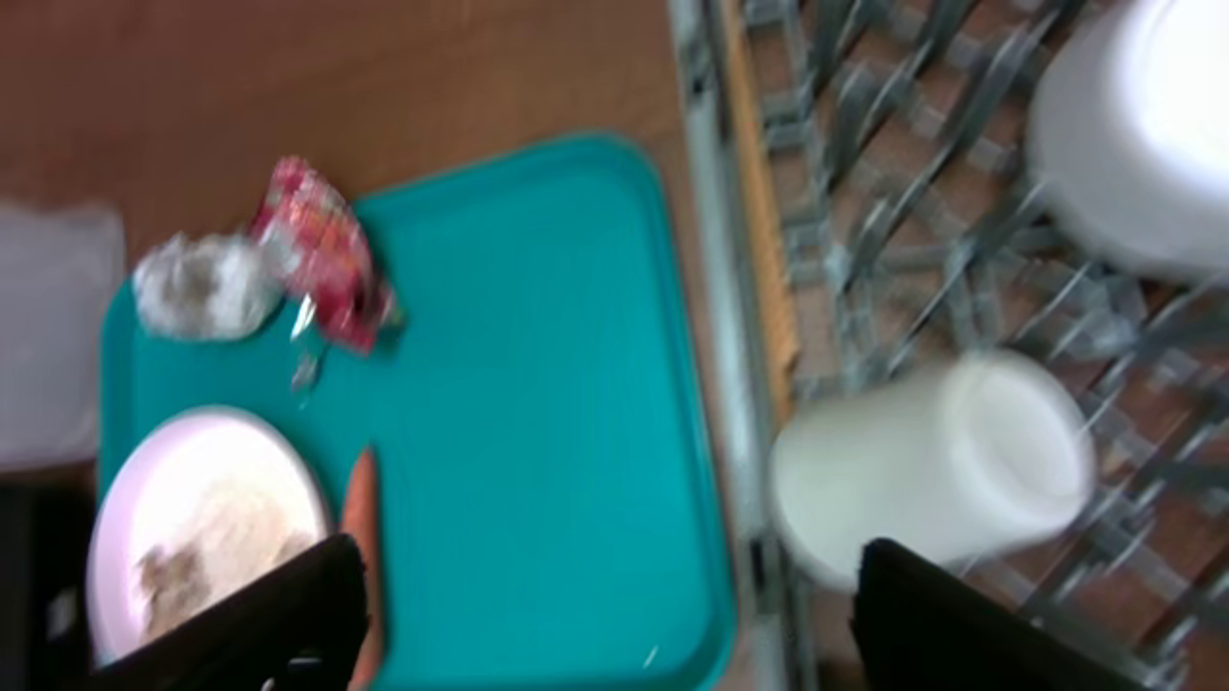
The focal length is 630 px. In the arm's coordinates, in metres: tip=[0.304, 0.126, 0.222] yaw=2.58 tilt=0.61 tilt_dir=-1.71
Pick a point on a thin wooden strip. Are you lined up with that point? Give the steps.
Thin wooden strip: at (778, 323)
Where the gripper would land if lowered straight down: (734, 469)
Error right in the image ≈ 0.022 m
Error up in the image ≈ 0.070 m
Image right, in the arm's axes = (cos(yaw), sin(yaw)) = (cos(2.58), sin(2.58)) = (-0.846, 0.533)
Image up, in the arm's axes = (-sin(yaw), cos(yaw)) = (-0.533, -0.846)
Move = error right × image right + error up × image up = 0.022 × (-0.846, 0.533) + 0.070 × (-0.533, -0.846) = (-0.056, -0.047) m
Goal = tip + move = (0.304, 0.126) + (-0.056, -0.047) = (0.248, 0.079) m
Length of the move = √((-0.056)² + (-0.047)²) = 0.073 m
Lined up (within 0.02 m)? 0.073 ≥ 0.02, so no
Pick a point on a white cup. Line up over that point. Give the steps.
White cup: at (941, 461)
Where the gripper would land if lowered straight down: (734, 469)
Error right in the image ≈ 0.070 m
Error up in the image ≈ 0.012 m
Image right, in the arm's axes = (cos(yaw), sin(yaw)) = (cos(2.58), sin(2.58)) = (-0.846, 0.533)
Image up, in the arm's axes = (-sin(yaw), cos(yaw)) = (-0.533, -0.846)
Move = error right × image right + error up × image up = 0.070 × (-0.846, 0.533) + 0.012 × (-0.533, -0.846) = (-0.066, 0.027) m
Goal = tip + move = (0.304, 0.126) + (-0.066, 0.027) = (0.238, 0.153) m
Length of the move = √((-0.066)² + 0.027²) = 0.071 m
Lined up before the move (within 0.02 m)? 0.071 ≥ 0.02, so no
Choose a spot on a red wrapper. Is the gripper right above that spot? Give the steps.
Red wrapper: at (310, 237)
Where the gripper would land if lowered straight down: (734, 469)
Error right in the image ≈ -0.252 m
Error up in the image ≈ 0.132 m
Image right, in the arm's axes = (cos(yaw), sin(yaw)) = (cos(2.58), sin(2.58)) = (-0.846, 0.533)
Image up, in the arm's axes = (-sin(yaw), cos(yaw)) = (-0.533, -0.846)
Move = error right × image right + error up × image up = -0.252 × (-0.846, 0.533) + 0.132 × (-0.533, -0.846) = (0.143, -0.246) m
Goal = tip + move = (0.304, 0.126) + (0.143, -0.246) = (0.447, -0.120) m
Length of the move = √(0.143² + (-0.246)²) = 0.285 m
Lined up (within 0.02 m)? 0.285 ≥ 0.02, so no
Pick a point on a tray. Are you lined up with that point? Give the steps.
Tray: at (527, 413)
Where the gripper would land if lowered straight down: (734, 469)
Error right in the image ≈ -0.116 m
Error up in the image ≈ 0.026 m
Image right, in the arm's axes = (cos(yaw), sin(yaw)) = (cos(2.58), sin(2.58)) = (-0.846, 0.533)
Image up, in the arm's axes = (-sin(yaw), cos(yaw)) = (-0.533, -0.846)
Move = error right × image right + error up × image up = -0.116 × (-0.846, 0.533) + 0.026 × (-0.533, -0.846) = (0.084, -0.084) m
Goal = tip + move = (0.304, 0.126) + (0.084, -0.084) = (0.388, 0.042) m
Length of the move = √(0.084² + (-0.084)²) = 0.119 m
Lined up (within 0.02 m)? 0.119 ≥ 0.02, so no
